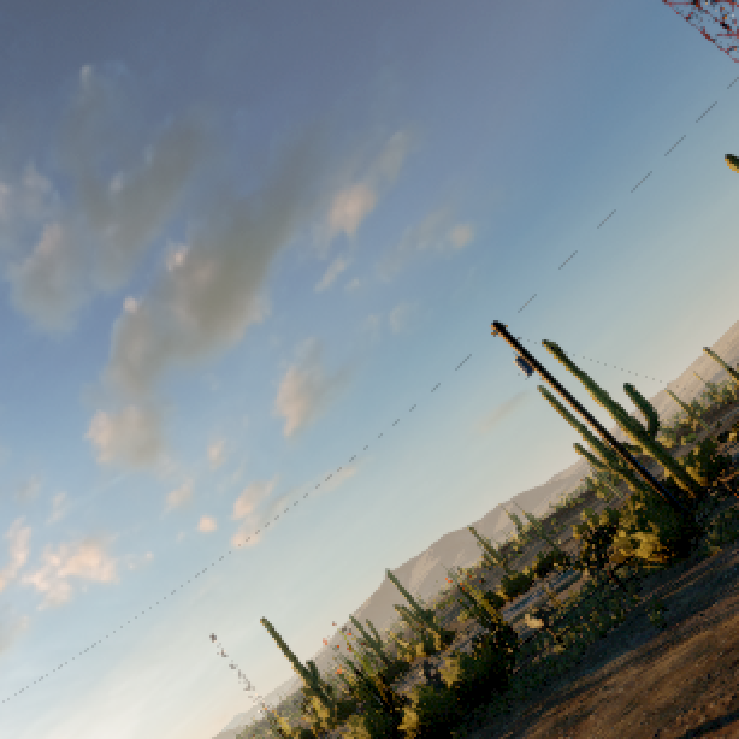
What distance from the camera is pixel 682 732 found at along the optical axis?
30.5ft

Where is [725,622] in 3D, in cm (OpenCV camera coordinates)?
(550, 417, 1303)

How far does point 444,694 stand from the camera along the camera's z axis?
19105 millimetres

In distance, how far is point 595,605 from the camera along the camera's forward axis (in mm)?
22933

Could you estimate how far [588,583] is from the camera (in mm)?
30234

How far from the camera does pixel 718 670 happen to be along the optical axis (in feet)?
35.5

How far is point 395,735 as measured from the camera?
74.4 ft

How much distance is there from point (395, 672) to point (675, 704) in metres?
64.9

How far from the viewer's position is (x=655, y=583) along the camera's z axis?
861 inches

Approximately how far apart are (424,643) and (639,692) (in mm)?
59027

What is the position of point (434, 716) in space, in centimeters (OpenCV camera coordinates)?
(161, 892, 1904)

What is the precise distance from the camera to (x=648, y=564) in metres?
23.0

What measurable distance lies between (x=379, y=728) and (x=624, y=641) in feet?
31.8

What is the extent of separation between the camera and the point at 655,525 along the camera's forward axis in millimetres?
22486

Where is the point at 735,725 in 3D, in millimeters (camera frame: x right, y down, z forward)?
(3753, 3824, 8443)

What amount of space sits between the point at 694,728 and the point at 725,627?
398 cm
